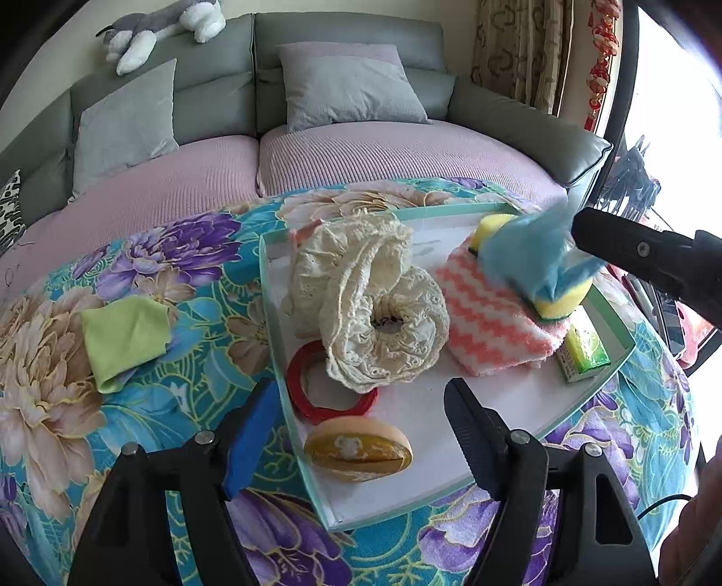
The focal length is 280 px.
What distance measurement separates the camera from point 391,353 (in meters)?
0.151

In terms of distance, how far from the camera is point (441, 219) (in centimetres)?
27.8

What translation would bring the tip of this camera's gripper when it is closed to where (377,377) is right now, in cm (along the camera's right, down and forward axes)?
(1.0, 0.3, 2.1)

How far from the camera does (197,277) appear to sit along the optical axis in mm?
231

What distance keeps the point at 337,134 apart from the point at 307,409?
0.597 metres

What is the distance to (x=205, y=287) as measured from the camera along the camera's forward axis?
8.80 inches

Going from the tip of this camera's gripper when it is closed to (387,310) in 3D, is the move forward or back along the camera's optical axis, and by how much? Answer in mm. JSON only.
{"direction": "forward", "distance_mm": 24}

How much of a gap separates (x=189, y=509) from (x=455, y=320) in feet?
0.587

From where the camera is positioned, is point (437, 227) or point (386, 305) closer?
point (386, 305)

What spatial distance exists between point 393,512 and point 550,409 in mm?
136

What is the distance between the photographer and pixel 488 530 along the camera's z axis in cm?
11.2

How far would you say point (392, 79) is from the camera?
0.595m

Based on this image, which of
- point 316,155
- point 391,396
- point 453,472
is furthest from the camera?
point 316,155

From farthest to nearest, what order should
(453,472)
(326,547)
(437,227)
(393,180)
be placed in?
(393,180), (437,227), (453,472), (326,547)

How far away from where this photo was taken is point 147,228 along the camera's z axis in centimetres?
30.0

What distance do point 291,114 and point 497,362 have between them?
0.725 meters

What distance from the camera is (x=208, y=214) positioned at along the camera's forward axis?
12.17 inches

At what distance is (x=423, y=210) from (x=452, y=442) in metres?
0.216

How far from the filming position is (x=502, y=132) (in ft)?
2.202

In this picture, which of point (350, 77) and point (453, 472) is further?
point (350, 77)

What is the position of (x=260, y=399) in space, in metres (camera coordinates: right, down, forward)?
(-0.037, 0.033, 0.094)

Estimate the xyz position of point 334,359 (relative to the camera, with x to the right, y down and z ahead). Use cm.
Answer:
(-1.3, 2.4, 13.8)

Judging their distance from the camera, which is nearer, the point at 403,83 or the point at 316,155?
the point at 316,155

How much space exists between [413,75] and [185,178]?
88.0cm

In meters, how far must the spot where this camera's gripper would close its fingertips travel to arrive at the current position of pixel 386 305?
0.046

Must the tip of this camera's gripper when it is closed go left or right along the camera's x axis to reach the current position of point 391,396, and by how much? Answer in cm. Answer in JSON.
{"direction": "right", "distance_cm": 2.0}

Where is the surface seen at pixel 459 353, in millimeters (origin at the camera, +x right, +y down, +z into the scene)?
(67, 29, 176)
